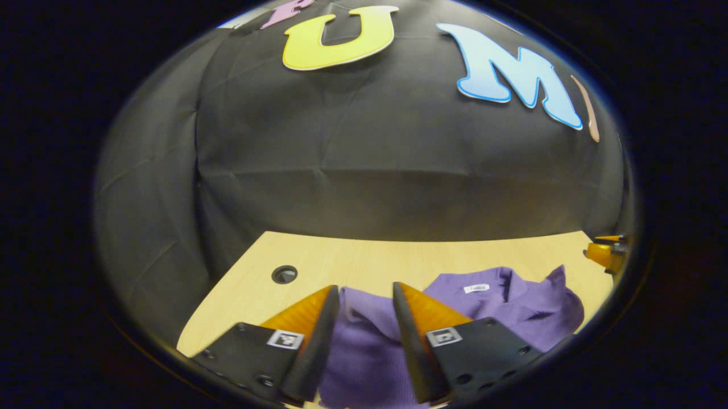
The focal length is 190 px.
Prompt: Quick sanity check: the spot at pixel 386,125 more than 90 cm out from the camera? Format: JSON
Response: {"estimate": false}

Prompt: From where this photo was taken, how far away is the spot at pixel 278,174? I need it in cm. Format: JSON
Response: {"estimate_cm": 46.0}

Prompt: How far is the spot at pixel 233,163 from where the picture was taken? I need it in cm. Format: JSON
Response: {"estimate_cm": 48.1}

